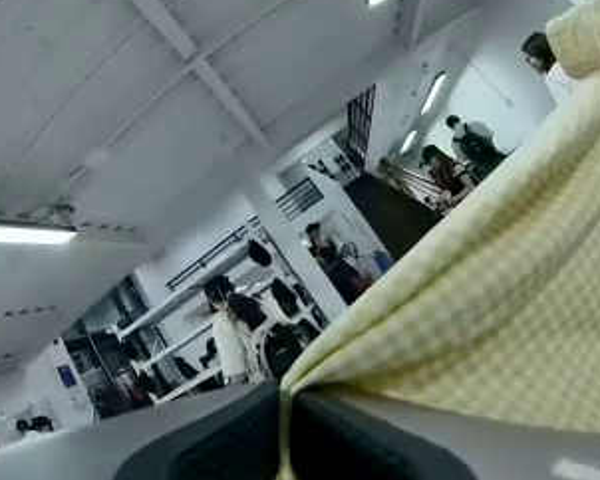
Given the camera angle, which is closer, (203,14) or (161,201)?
(203,14)

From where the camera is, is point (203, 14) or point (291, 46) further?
point (291, 46)

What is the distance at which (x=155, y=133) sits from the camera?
2.23 metres

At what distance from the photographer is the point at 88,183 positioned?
2.16 meters

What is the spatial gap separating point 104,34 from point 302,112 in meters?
2.24

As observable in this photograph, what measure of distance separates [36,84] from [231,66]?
1.39m

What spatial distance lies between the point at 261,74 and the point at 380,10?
136.8cm

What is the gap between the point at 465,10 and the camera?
2.89m

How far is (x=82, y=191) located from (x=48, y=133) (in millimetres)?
763

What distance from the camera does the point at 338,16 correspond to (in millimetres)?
2239

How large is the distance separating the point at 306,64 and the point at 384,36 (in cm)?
108.6

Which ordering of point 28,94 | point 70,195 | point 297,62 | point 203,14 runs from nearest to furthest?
point 28,94, point 203,14, point 70,195, point 297,62

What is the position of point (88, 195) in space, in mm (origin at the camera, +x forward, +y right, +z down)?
(2289, -1874, -397)

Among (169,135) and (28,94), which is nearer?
(28,94)

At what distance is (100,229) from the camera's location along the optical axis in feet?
9.15

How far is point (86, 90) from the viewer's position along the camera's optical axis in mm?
1473

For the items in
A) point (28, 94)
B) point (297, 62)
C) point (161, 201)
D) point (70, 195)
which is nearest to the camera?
point (28, 94)

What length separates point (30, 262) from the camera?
7.895 ft

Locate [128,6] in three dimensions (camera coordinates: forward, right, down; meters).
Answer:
(1.200, -0.899, -1.252)

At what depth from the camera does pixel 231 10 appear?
1632 mm

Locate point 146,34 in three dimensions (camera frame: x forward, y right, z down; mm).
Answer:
(1425, -894, -1220)

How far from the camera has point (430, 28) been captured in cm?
293.0

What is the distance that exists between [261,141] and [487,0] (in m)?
3.29
